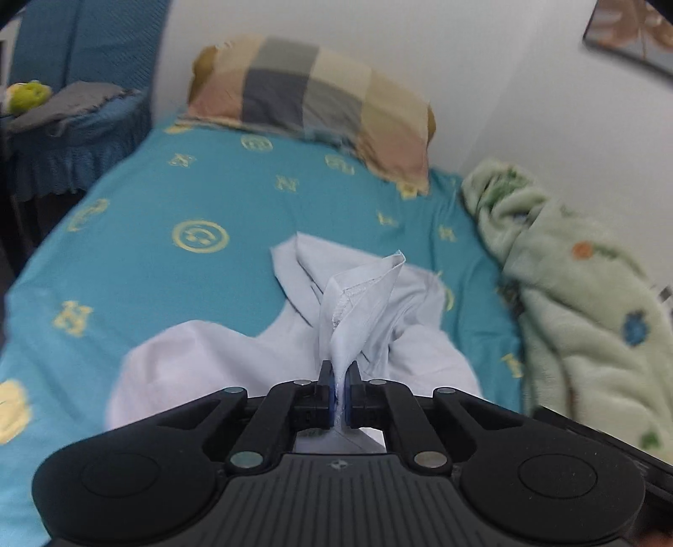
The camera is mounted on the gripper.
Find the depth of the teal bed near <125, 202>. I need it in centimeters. Estimated at 36.5 centimeters.
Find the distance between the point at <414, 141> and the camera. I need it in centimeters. It's roughly 82.5 centimeters from the lens.
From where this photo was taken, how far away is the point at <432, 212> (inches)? Somewhere near 28.1 inches.
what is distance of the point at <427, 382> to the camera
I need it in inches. The point at <427, 382> sits about 10.5 inches away.
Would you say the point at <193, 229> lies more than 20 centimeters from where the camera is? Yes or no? Yes.
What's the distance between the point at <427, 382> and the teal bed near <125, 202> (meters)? Around 0.454 meters.
